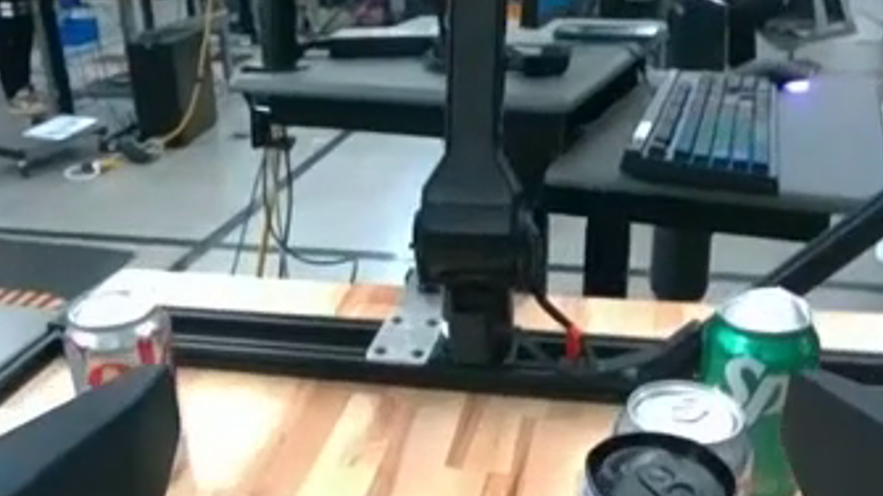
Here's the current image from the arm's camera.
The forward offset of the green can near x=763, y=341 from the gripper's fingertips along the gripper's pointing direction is 34.0 cm.
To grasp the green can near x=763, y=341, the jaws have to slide right.
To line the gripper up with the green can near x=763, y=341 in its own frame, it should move 19.0 cm right and 15.4 cm down.
